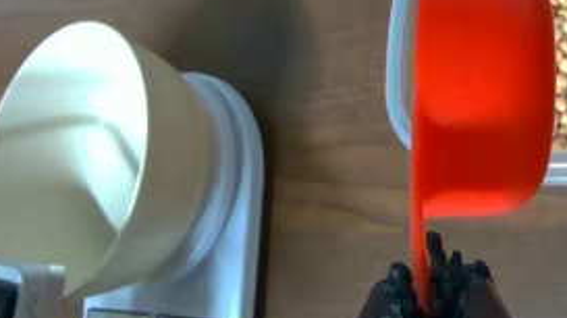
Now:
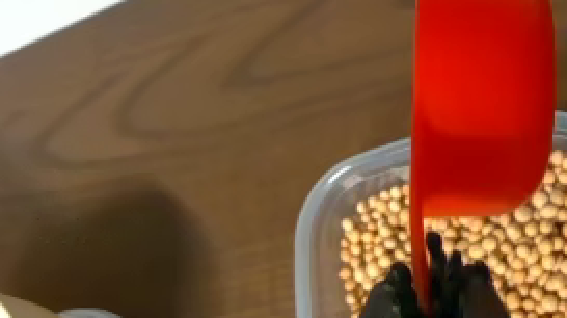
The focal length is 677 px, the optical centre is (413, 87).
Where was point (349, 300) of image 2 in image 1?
hidden
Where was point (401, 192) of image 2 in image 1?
out of view
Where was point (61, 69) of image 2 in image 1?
out of view
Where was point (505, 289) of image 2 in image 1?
out of view
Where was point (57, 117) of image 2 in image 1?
out of view
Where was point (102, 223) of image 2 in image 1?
[218, 2]
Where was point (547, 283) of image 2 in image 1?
out of view
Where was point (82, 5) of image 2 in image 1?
out of view
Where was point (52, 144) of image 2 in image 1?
out of view
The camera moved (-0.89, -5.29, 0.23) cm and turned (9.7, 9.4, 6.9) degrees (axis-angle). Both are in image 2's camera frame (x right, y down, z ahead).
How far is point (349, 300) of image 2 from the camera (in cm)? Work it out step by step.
In image 1: hidden, so can't triangulate
Depth by eye: about 31.6 cm
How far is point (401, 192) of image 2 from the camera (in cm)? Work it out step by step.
In image 1: out of view, so can't triangulate
Depth by eye: about 32.6 cm
